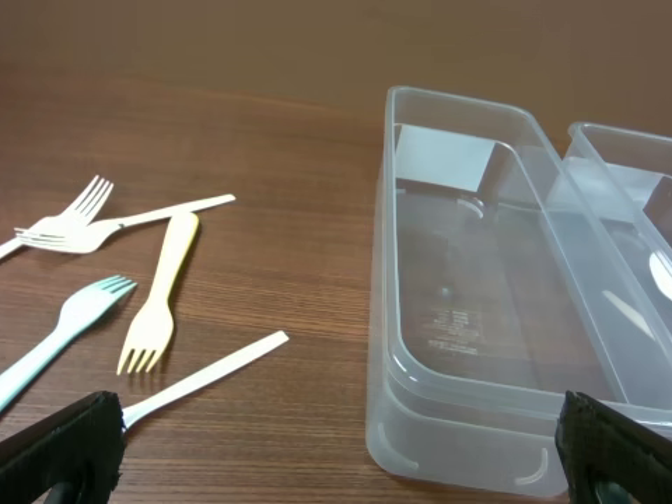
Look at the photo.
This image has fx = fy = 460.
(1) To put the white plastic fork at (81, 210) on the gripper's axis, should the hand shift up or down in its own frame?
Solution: Down
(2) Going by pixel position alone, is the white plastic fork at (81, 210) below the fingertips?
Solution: No
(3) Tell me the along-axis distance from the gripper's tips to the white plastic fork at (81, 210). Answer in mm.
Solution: 264 millimetres
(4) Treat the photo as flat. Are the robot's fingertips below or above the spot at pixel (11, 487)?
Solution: Above
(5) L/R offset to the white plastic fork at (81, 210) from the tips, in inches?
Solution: Left by 8.1 inches
